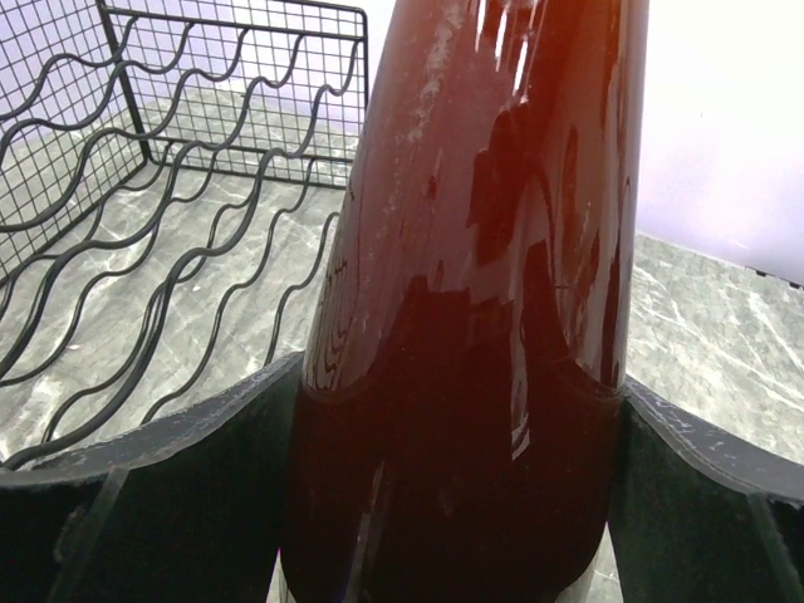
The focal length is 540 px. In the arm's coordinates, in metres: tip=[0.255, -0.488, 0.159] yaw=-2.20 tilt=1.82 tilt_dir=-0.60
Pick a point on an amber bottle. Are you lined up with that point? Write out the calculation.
Amber bottle: pixel (459, 407)
Spot straight below the gripper: (421, 600)
Error right in the picture ≈ -0.001 m
Error up in the picture ≈ -0.046 m (as if seen from straight overhead; perspective puts the point's pixel above the landing spot)
Picture right, in the arm's axes = (cos(yaw), sin(yaw)) = (cos(-2.20), sin(-2.20)) = (-0.589, -0.808)
Picture up, in the arm's axes = (-sin(yaw), cos(yaw)) = (0.808, -0.589)
Move = error right × picture right + error up × picture up = -0.001 × (-0.589, -0.808) + (-0.046) × (0.808, -0.589) = (-0.037, 0.028) m
Goal = tip + move = (0.255, -0.488) + (-0.037, 0.028) = (0.218, -0.460) m
Distance to move = √((-0.037)² + 0.028²) = 0.046 m
Lined up (within 0.02 m)? 0.046 ≥ 0.02, so no
